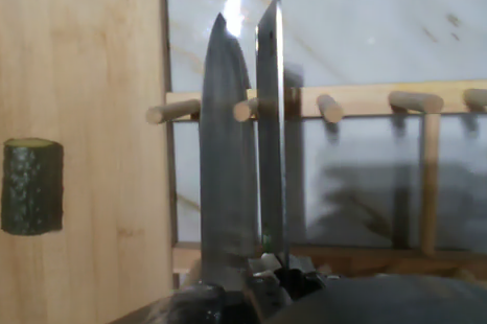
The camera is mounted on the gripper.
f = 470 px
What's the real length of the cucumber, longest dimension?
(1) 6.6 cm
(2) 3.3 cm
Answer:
(1) 6.6 cm
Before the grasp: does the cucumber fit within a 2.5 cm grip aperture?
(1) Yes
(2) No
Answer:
(2) No
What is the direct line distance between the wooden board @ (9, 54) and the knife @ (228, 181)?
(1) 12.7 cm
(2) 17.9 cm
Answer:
(2) 17.9 cm
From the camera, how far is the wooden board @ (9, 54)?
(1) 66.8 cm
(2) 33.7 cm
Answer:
(2) 33.7 cm
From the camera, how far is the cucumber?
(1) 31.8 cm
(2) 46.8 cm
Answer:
(1) 31.8 cm
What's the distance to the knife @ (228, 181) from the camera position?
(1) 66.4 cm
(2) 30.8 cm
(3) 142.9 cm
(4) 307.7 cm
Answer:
(2) 30.8 cm
